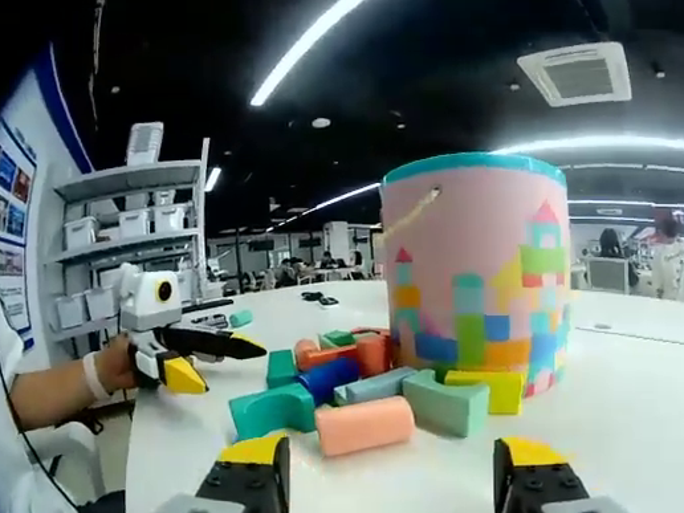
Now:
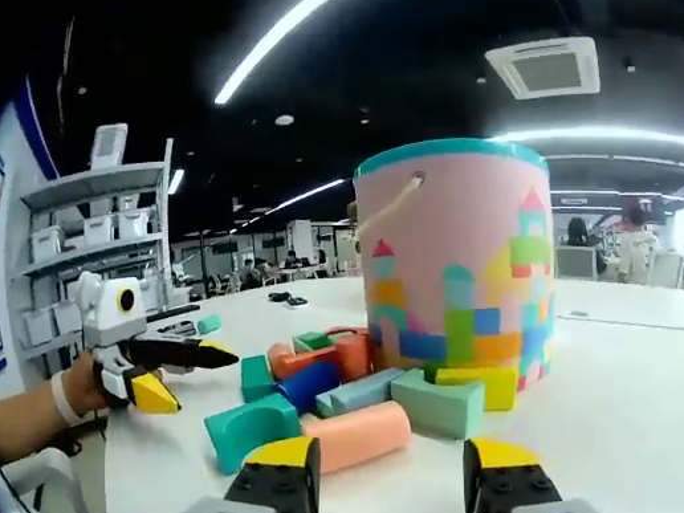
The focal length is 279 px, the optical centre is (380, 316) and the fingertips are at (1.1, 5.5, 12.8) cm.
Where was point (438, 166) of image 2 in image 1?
[454, 179]
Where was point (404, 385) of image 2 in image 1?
[414, 382]
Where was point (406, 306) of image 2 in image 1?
[421, 310]
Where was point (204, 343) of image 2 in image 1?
[236, 336]
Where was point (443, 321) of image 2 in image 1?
[454, 325]
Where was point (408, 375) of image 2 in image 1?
[420, 374]
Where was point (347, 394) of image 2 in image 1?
[362, 387]
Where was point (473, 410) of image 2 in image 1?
[476, 410]
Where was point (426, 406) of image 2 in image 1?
[431, 403]
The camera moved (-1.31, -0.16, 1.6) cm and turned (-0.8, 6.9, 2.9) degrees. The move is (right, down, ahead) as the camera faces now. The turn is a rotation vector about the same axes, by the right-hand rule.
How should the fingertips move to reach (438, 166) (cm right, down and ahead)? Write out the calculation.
In image 1: (454, 179)
Lens distortion: too large to triangulate
Depth ≈ 17.1 cm
Right of the camera ≈ 4.0 cm
Down from the camera ≈ -10.4 cm
Offset = (right, down, depth) − fingertips = (4.0, -10.4, 17.1) − (1.1, 5.5, 12.8) = (2.9, -15.9, 4.3) cm
Would the fingertips close on that exact spot? no
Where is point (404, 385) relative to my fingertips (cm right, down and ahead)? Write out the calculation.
In image 1: (414, 382)
Lens distortion: small
Without the rotation = (414, 382) rotated by (0.8, -6.9, -2.9) degrees = (383, 376)
Disparity in x = 383 − 404 = -21 px
Pixels from centre = 383 − 380 = 3 px
Depth = (focal length × move right − pixels from centre × move ahead) ÷ disparity = (279 × (-1.31) − 3 × 1.6) ÷ (-21) = (-365.49 − 4.8) ÷ (-21) = -370.29 ÷ (-21) = 17.6 cm
Right of the camera ≈ 1.6 cm
Down from the camera ≈ 4.5 cm
Offset = (right, down, depth) − fingertips = (1.6, 4.5, 17.6) − (1.1, 5.5, 12.8) = (0.5, -1.0, 4.8) cm
Would the fingertips close on that exact spot? no
